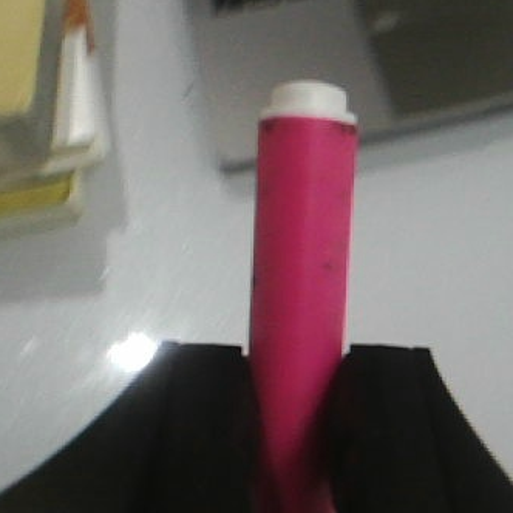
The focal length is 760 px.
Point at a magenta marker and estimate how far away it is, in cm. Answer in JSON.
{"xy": [308, 133], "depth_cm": 10.8}
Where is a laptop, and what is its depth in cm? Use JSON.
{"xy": [444, 6], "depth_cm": 39.4}
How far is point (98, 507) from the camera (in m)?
0.074
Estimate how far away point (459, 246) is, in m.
0.329
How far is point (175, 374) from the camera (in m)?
0.106
